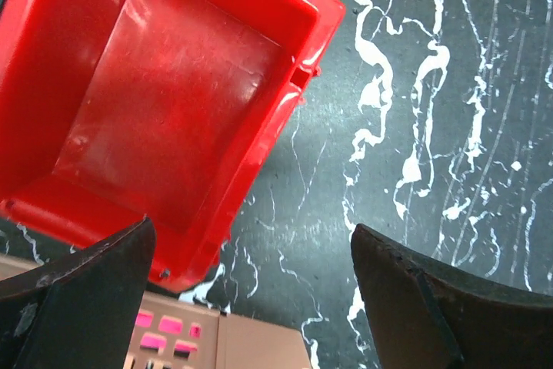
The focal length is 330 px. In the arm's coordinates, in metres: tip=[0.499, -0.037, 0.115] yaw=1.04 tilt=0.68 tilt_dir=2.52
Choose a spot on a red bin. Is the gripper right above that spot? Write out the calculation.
Red bin: at (135, 95)
Going straight down, the gripper lands at: (242, 190)
Error right in the image ≈ -0.069 m
Error up in the image ≈ 0.062 m
Image right, in the arm's axes = (cos(yaw), sin(yaw)) = (cos(1.04), sin(1.04)) = (0.506, 0.862)
Image up, in the arm's axes = (-sin(yaw), cos(yaw)) = (-0.862, 0.506)
Move = error right * image right + error up * image up = -0.069 * (0.506, 0.862) + 0.062 * (-0.862, 0.506) = (-0.088, -0.028) m
Goal = tip + move = (0.499, -0.037) + (-0.088, -0.028) = (0.411, -0.065) m
Length of the move = sqrt((-0.088)^2 + (-0.028)^2) = 0.092 m
Lined up (within 0.02 m)? 0.092 >= 0.02, so no
